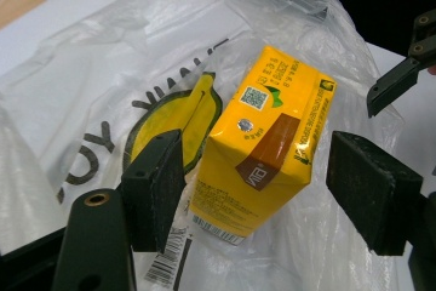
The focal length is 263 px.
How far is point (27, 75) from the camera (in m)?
0.22
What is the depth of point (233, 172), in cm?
10.8
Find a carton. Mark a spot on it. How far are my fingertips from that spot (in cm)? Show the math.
Where the fingertips would meet: at (253, 160), depth: about 11.2 cm
Carton: at (263, 146), depth: about 9.6 cm
Ahead = object depth - fingertip depth = 9.6 - 11.2 = -1.6 cm
Right of the fingertips: about 0.2 cm
Down from the fingertips: about -0.6 cm
Total distance = sqrt(ahead^2 + right^2 + down^2) = sqrt((-1.6)^2 + 0.2^2 + (-0.6)^2) = 1.7 cm
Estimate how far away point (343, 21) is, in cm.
22.0
